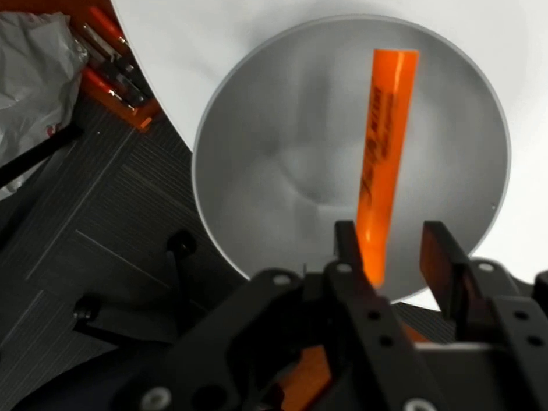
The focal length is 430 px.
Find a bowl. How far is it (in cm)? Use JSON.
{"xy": [289, 137], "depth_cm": 28.4}
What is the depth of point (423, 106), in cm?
27.0
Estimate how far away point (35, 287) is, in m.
1.332
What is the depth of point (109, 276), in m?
1.314
